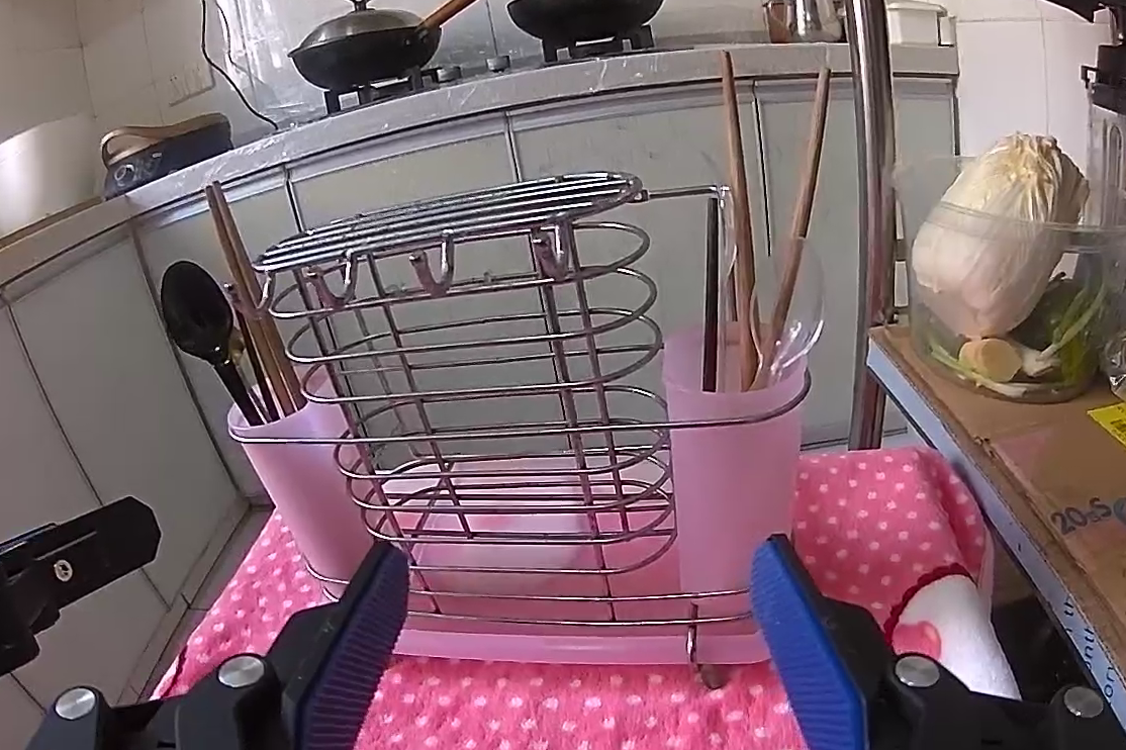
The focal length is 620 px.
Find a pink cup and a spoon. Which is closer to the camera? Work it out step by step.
Pink cup: at (731, 473), depth ≈ 23.6 cm
Spoon: at (198, 317), depth ≈ 27.2 cm
Comparison: 23.6 < 27.2
Answer: pink cup
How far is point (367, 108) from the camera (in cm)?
87.8
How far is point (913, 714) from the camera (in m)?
0.068
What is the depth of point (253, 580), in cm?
39.1
